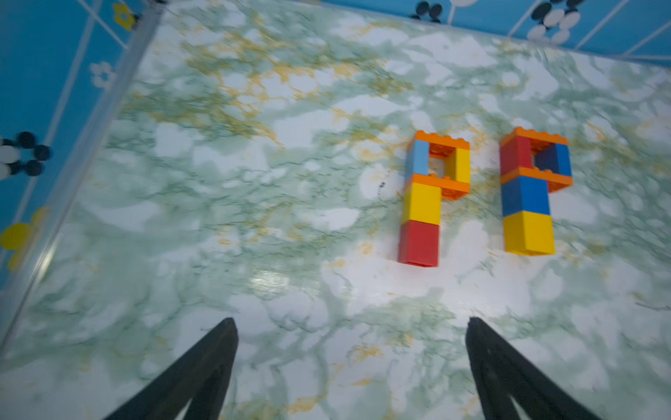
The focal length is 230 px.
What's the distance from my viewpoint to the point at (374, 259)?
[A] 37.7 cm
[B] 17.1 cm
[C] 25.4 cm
[C] 25.4 cm
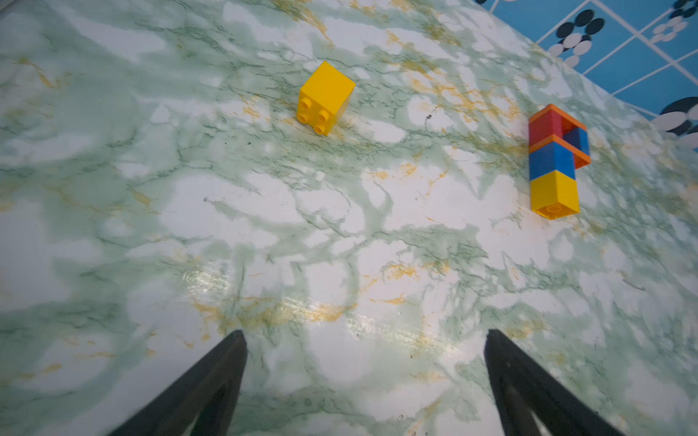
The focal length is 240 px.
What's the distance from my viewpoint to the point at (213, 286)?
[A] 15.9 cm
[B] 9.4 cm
[A] 15.9 cm
